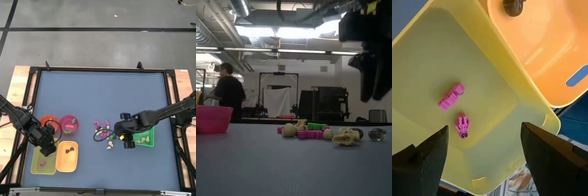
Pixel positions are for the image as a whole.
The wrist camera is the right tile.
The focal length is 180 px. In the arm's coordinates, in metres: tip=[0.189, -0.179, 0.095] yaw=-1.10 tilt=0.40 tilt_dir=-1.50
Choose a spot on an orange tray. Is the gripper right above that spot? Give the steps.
Orange tray: pixel (550, 49)
Going straight down, the gripper lands at: (440, 75)
Offset right in the picture ≈ 0.138 m
Offset up in the picture ≈ 0.020 m
Picture right, in the arm's axes = (cos(yaw), sin(yaw)) = (cos(-1.10), sin(-1.10)) = (0.454, -0.891)
Picture up, in the arm's axes = (-sin(yaw), cos(yaw)) = (0.891, 0.454)
Move = offset right × picture right + offset up × picture up = 0.138 × (0.454, -0.891) + 0.020 × (0.891, 0.454) = (0.080, -0.114) m
New position = tip + move = (0.189, -0.179) + (0.080, -0.114) = (0.269, -0.293) m
Distance to move = √(0.080² + (-0.114)²) = 0.139 m
Lined up (within 0.02 m)? 0.139 ≥ 0.02, so no
